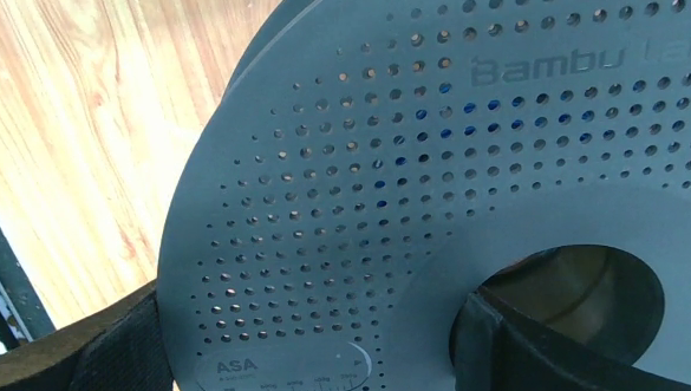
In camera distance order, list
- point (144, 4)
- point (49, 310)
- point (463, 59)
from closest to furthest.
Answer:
point (463, 59) → point (144, 4) → point (49, 310)

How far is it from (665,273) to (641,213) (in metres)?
0.02

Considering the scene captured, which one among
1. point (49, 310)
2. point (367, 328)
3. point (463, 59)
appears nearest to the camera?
point (463, 59)

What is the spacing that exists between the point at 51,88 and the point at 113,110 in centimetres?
2.8

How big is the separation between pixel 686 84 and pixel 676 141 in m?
0.01

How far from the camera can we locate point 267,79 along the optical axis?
87mm

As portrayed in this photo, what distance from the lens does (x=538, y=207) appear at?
3.89 inches

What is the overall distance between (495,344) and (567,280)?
44 mm

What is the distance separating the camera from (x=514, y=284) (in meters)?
0.12

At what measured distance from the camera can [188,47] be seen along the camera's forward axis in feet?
0.71

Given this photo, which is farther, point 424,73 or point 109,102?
point 109,102

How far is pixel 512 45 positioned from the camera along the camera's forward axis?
0.09m

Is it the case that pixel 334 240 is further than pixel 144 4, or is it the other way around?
pixel 144 4

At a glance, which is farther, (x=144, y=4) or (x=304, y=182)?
(x=144, y=4)

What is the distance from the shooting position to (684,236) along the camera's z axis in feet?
0.34

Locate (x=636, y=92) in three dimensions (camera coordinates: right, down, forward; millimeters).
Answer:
(50, -18, 89)

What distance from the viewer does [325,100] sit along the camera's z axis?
89 millimetres

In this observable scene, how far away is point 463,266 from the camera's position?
10.6cm

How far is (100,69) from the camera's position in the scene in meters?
0.22

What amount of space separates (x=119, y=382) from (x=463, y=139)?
7.3cm

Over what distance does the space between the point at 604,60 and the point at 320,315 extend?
73 millimetres

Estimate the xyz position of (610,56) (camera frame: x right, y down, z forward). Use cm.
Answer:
(4.4, -2.3, 8.6)

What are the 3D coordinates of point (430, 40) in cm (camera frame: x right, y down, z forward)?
(1.4, -2.5, 8.4)
